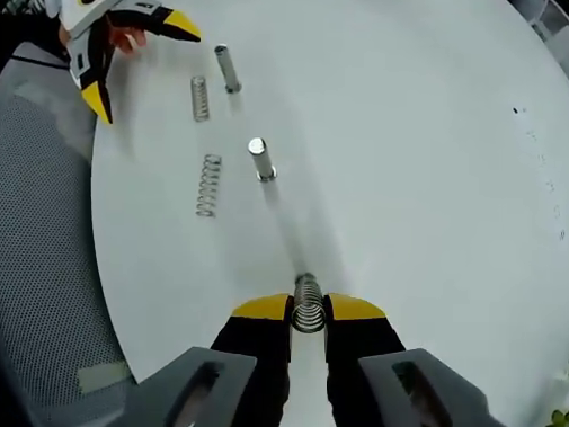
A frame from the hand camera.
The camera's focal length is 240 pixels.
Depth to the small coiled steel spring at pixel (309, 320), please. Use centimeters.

About 10.7 centimeters from the camera.

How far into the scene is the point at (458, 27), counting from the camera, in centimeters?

The point at (458, 27) sits about 24.1 centimeters away.

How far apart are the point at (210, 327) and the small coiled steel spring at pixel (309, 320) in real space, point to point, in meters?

Best guess: 0.114 meters.

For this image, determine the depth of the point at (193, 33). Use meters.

That's 0.170 meters.

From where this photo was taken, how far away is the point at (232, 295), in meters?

I'd estimate 0.184 meters.

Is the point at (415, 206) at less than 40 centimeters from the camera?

Yes.

